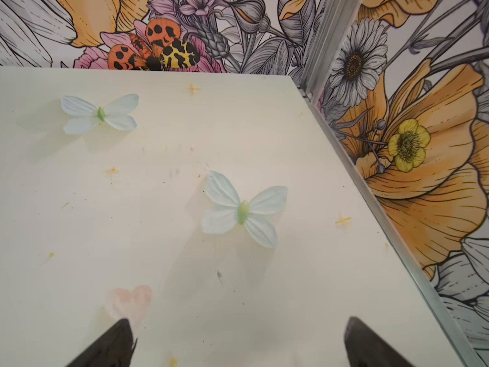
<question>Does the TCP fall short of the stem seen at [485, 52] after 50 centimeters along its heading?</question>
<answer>No</answer>
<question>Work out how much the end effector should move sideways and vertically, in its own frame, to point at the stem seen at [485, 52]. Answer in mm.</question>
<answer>Move the gripper 245 millimeters to the right and 116 millimeters up.</answer>
